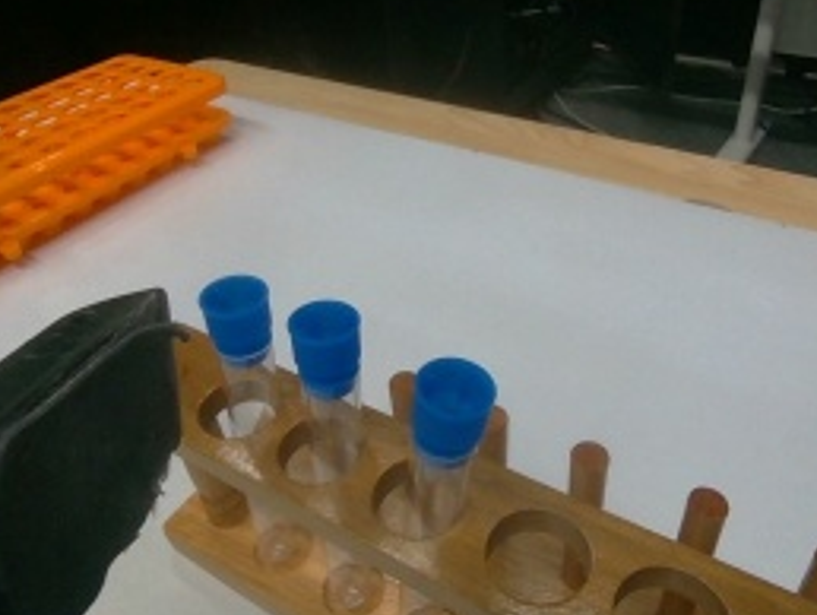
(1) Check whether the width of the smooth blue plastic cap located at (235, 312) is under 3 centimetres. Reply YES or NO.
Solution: YES.
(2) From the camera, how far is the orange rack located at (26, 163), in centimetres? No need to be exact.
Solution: 41 centimetres.
